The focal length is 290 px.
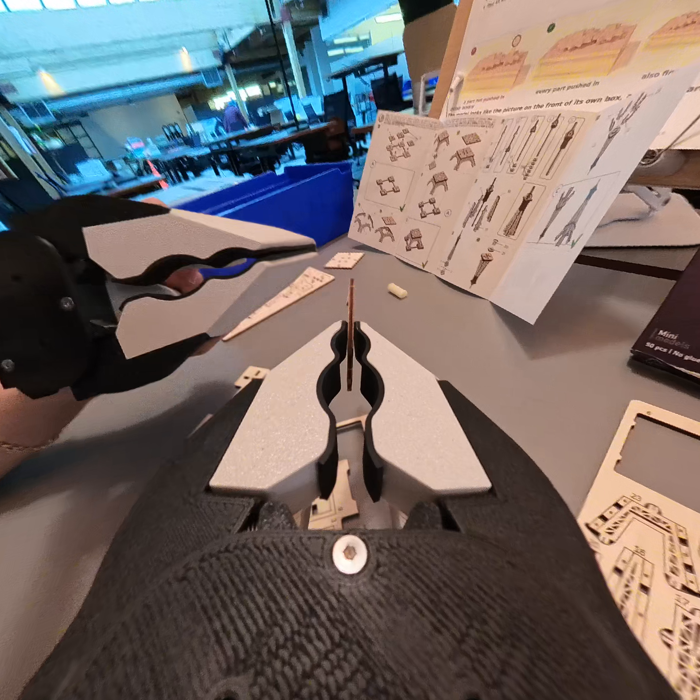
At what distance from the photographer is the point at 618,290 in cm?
26.6

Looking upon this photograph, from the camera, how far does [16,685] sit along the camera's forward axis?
141mm

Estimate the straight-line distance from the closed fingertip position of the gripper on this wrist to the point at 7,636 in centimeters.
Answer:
24.9

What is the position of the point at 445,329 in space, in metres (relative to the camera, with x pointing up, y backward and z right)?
(0.019, -0.275, 0.090)

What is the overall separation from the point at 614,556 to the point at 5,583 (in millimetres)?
336

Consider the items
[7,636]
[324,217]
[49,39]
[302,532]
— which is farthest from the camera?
[49,39]

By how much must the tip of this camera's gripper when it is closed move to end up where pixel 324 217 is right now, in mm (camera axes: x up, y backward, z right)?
(203, -330, -42)

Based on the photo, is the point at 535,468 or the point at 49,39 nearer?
the point at 535,468

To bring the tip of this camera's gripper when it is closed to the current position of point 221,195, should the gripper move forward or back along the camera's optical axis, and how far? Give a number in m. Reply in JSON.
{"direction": "forward", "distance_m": 0.398}

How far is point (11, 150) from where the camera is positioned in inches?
163.02

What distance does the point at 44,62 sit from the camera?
4.37 meters

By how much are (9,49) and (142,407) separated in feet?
24.06

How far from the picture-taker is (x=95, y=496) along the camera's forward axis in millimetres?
214

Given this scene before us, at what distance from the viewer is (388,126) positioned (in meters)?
0.39

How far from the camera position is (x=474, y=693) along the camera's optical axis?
0.121 ft

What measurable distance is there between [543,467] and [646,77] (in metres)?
0.30

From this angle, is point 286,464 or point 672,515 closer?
point 286,464

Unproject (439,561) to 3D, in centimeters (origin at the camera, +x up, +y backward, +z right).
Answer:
(-3.5, -4.9, 1.5)

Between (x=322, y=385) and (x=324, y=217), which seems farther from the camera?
(x=324, y=217)

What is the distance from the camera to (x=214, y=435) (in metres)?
0.07

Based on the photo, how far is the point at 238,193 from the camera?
0.57 metres

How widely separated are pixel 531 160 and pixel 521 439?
9.82 inches

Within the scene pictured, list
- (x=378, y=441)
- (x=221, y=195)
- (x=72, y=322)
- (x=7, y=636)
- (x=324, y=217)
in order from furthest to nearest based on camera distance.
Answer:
(x=221, y=195), (x=324, y=217), (x=7, y=636), (x=72, y=322), (x=378, y=441)

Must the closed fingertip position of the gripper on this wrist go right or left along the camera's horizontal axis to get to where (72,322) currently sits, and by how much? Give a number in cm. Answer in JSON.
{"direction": "left", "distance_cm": 12.7}

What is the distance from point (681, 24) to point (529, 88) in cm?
10.2

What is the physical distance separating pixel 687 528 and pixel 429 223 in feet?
1.08

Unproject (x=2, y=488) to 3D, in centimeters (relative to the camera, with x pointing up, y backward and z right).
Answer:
(-11.2, -23.8, -28.2)
